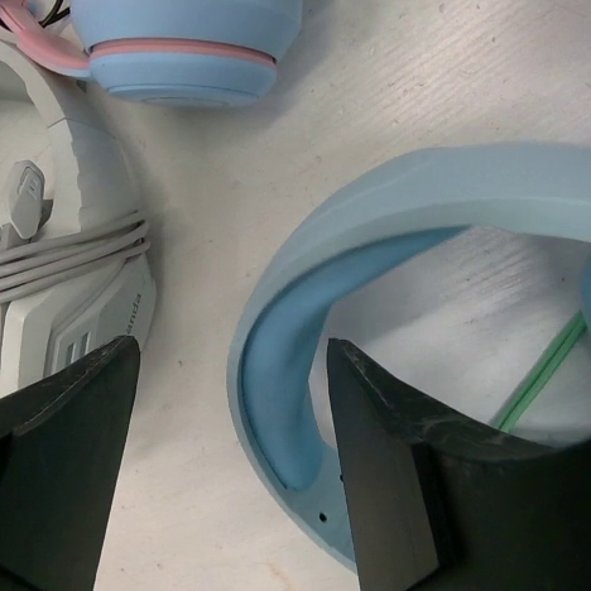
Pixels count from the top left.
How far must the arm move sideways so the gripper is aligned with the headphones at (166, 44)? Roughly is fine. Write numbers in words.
left by twenty-one millimetres

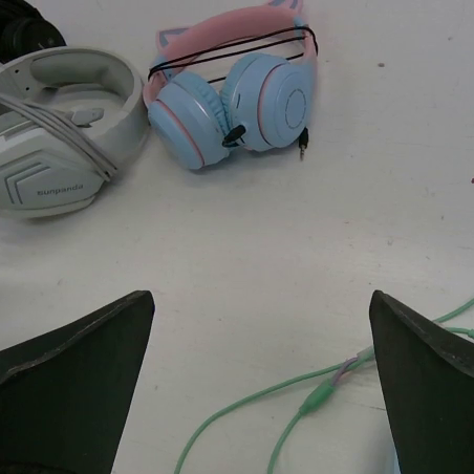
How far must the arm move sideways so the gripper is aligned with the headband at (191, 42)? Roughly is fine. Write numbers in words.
left by ninety-one millimetres

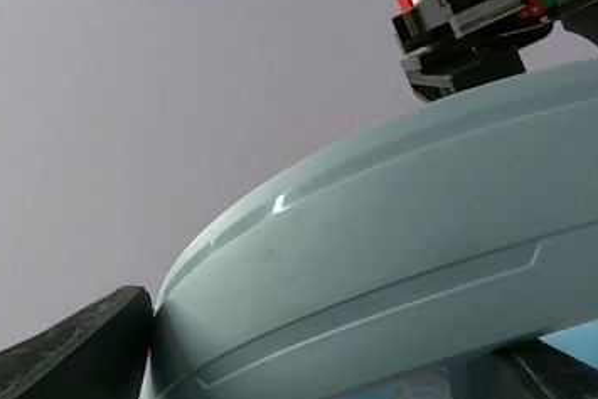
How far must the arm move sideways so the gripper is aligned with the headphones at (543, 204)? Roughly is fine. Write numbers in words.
right by forty millimetres

